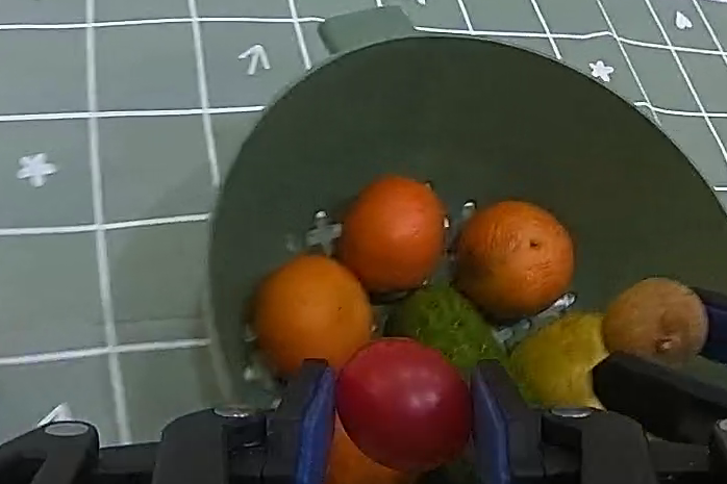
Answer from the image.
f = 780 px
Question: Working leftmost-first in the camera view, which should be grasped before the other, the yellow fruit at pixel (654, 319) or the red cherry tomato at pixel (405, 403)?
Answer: the red cherry tomato

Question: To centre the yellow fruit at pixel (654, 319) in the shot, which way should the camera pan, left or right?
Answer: right

